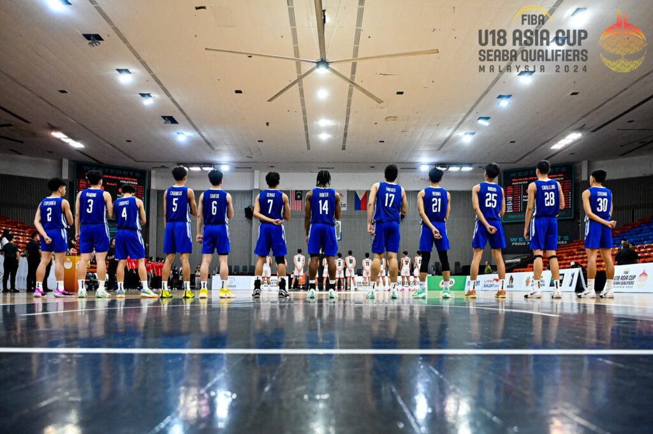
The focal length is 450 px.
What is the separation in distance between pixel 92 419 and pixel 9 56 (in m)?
13.4

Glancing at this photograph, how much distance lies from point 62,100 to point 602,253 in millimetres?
14837

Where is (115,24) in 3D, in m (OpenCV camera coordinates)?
(-4.50, -4.11, 9.62)

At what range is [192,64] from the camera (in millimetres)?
11500

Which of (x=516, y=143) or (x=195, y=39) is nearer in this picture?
(x=195, y=39)

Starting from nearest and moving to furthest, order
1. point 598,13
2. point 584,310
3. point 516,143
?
point 584,310 < point 598,13 < point 516,143

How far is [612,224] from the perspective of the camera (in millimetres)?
6410

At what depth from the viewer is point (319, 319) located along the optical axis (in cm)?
283

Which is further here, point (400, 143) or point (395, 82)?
point (400, 143)

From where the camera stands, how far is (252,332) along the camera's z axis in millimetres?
2166

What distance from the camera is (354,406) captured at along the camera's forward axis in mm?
939

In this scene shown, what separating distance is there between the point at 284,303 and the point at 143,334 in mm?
2837

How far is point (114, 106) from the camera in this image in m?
14.4

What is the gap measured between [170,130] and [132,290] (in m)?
6.99

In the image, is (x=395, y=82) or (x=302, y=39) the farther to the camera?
(x=395, y=82)

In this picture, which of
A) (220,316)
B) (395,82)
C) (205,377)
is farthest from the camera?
(395,82)

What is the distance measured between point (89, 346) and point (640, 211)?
24.6 metres

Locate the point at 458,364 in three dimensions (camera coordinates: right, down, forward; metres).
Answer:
(0.40, 0.45, 1.38)

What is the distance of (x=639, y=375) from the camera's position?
1.23 metres

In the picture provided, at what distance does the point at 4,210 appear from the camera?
2019cm

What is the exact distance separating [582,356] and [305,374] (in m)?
0.95

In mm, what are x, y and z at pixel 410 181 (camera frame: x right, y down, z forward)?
(4473, -1905, 24047)

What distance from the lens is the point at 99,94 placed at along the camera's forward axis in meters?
13.5
